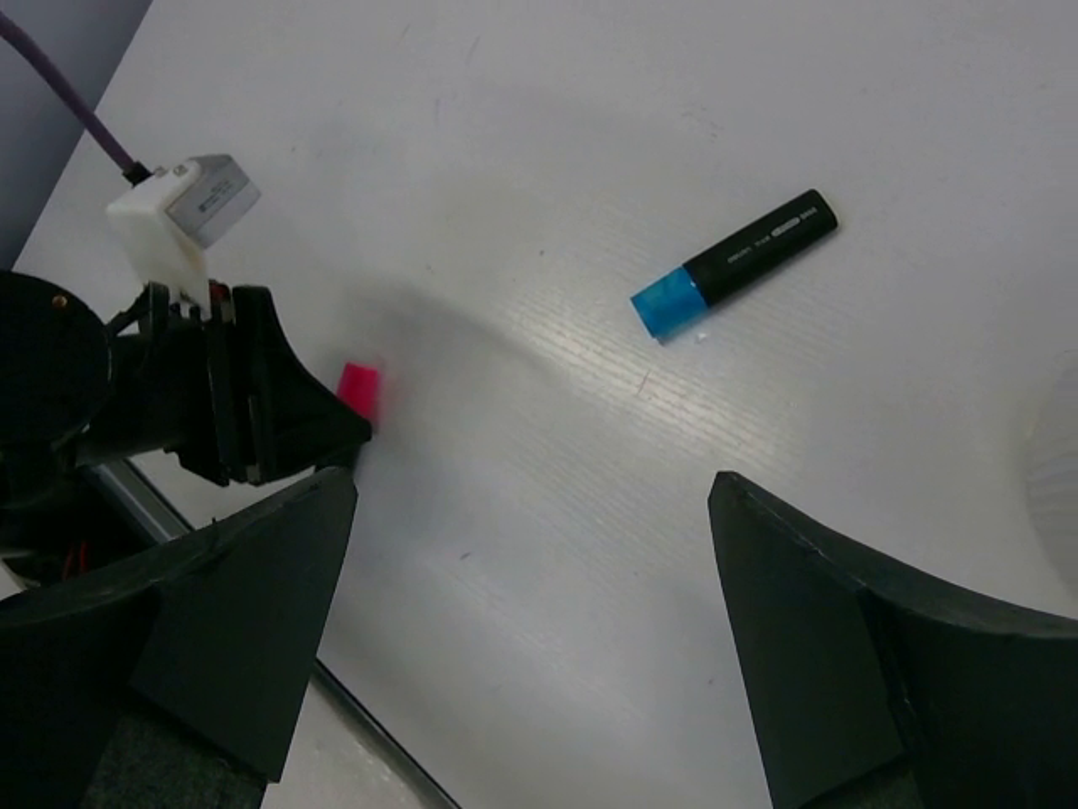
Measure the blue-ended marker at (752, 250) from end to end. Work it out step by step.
Actual size: about 10.3 cm
Opposite edges: (643, 321), (826, 203)
Apparent size = sqrt((826 - 643)^2 + (321 - 203)^2) = 218 px
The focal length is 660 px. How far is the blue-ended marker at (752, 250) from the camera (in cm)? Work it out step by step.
Distance from the camera = focal length * actual size / apparent size = 660 * 10.3 / 218 = 31.2 cm
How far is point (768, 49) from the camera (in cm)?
35.2
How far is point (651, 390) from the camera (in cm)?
34.5
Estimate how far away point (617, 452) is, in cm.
34.7
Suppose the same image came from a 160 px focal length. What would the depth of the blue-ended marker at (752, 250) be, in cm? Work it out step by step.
Distance from the camera = focal length * actual size / apparent size = 160 * 10.3 / 218 = 7.6 cm
